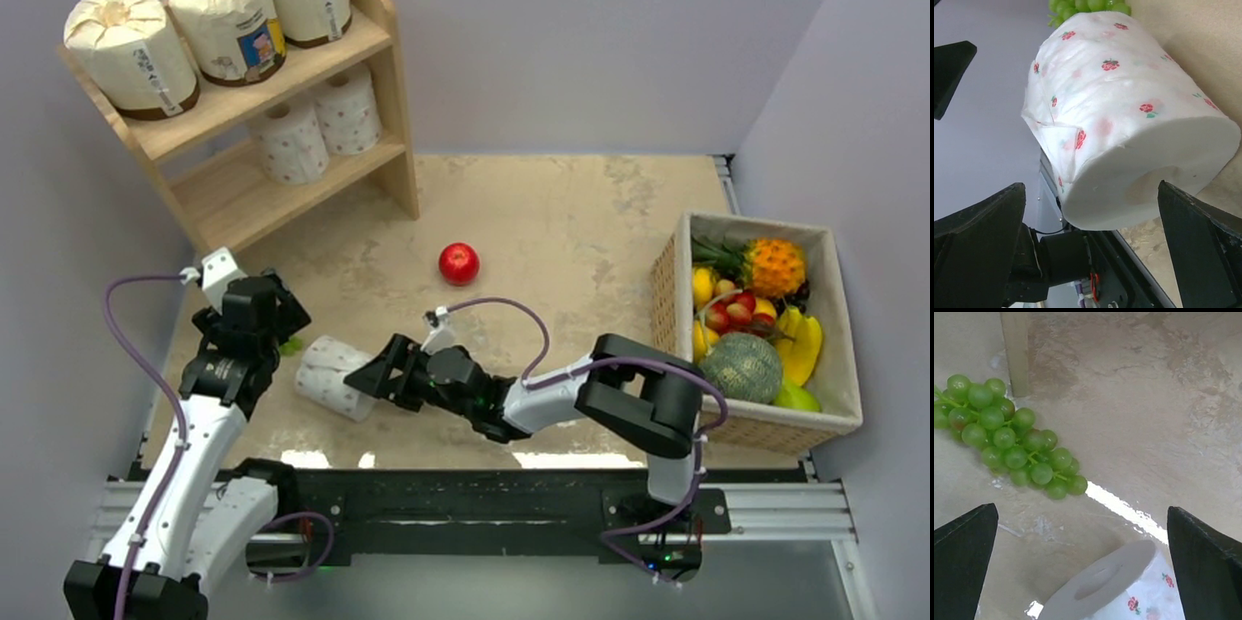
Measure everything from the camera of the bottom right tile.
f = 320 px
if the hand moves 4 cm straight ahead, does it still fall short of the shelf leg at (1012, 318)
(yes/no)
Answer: yes
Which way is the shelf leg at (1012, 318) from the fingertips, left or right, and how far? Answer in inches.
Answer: left by 1.5 in
